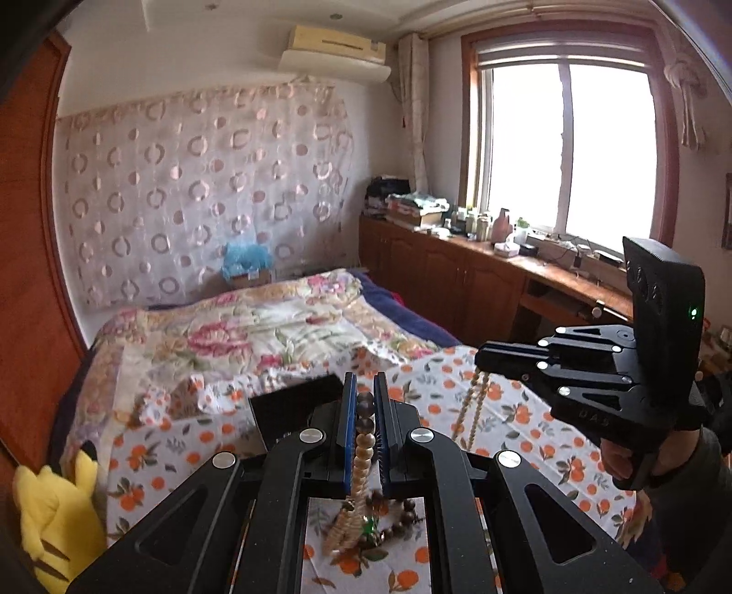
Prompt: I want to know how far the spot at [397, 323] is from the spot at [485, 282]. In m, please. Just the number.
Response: 0.60

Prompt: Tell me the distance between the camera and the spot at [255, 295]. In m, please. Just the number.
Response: 1.34

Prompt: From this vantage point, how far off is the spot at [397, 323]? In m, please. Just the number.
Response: 1.18

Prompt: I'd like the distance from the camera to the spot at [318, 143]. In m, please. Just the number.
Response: 1.82

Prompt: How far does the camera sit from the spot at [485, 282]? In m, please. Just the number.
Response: 1.42

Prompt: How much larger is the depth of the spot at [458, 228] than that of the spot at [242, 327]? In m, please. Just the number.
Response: 0.71

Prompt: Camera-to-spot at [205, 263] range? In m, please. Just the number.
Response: 1.78

